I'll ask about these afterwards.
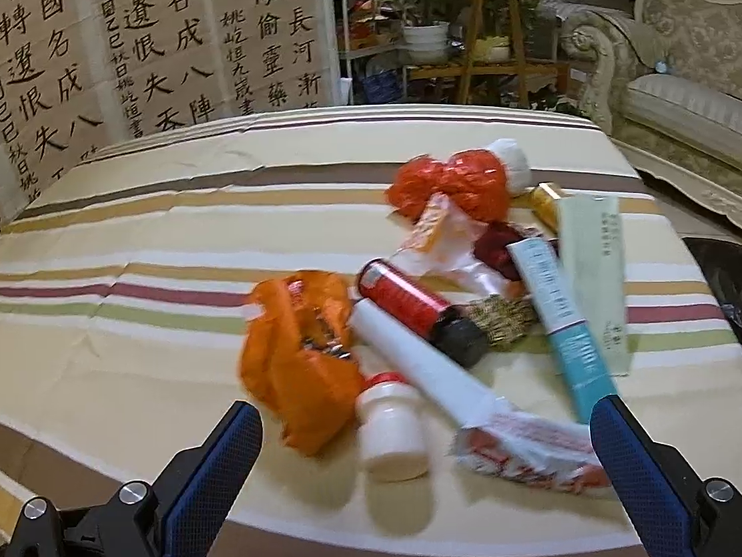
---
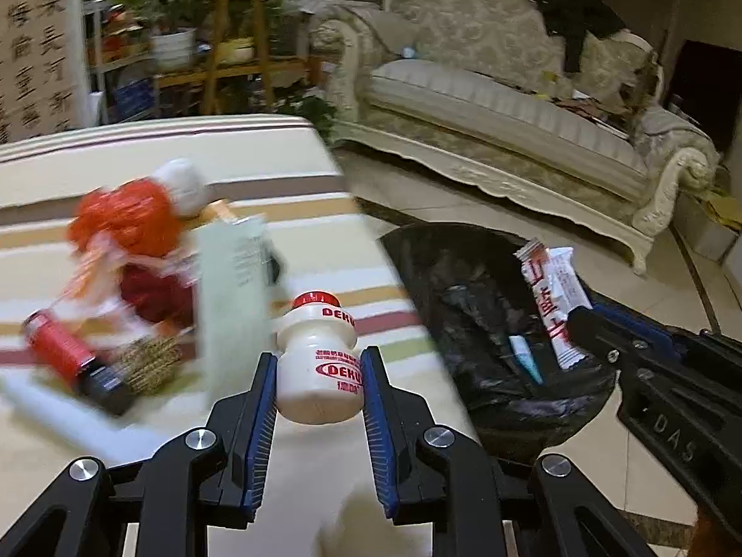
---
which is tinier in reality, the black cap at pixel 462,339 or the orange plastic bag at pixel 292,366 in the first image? The black cap
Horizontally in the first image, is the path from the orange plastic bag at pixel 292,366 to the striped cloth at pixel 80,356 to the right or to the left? Left
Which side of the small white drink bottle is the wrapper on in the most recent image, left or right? Right
